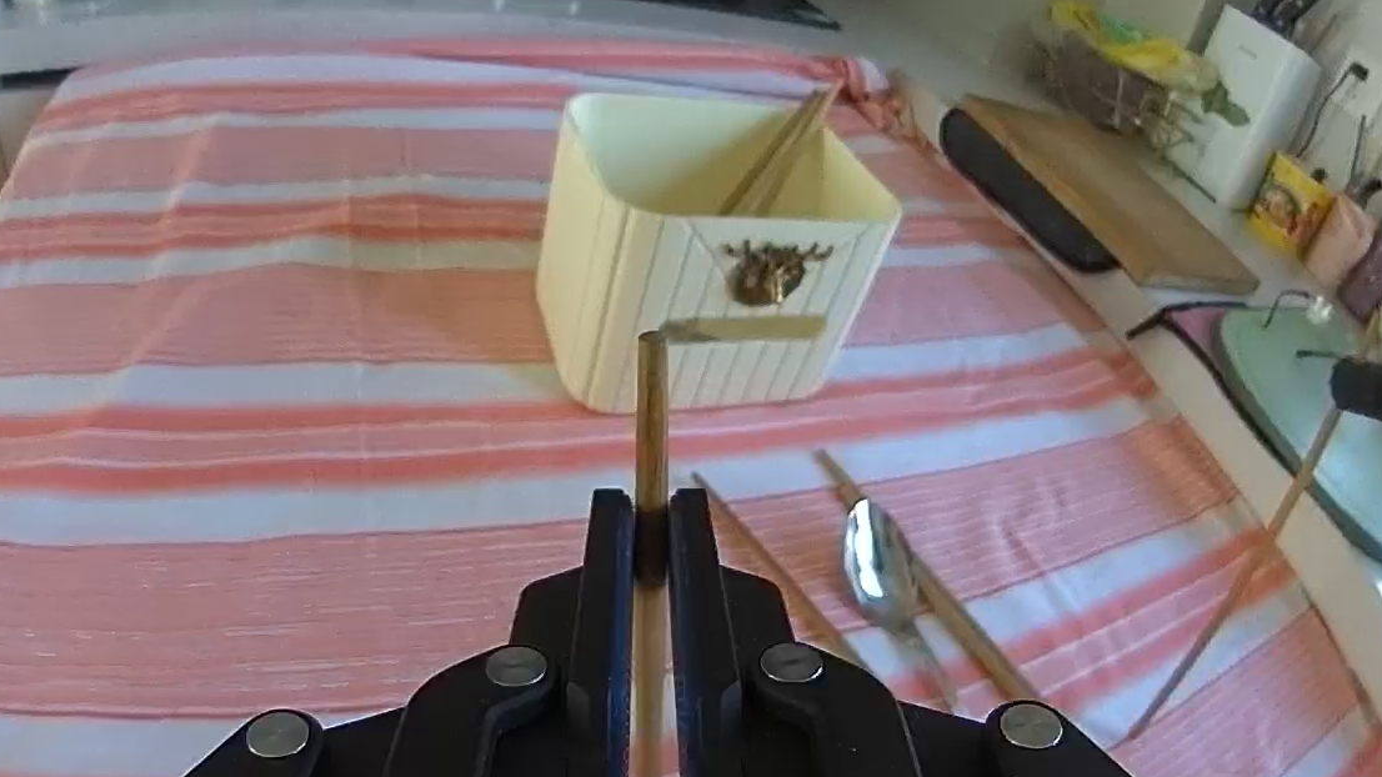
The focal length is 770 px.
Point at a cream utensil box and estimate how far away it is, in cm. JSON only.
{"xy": [712, 265], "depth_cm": 35.2}
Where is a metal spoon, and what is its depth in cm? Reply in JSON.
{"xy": [881, 583], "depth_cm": 33.4}
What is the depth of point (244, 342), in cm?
37.7
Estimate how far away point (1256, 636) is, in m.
0.342
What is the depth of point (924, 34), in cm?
102.4
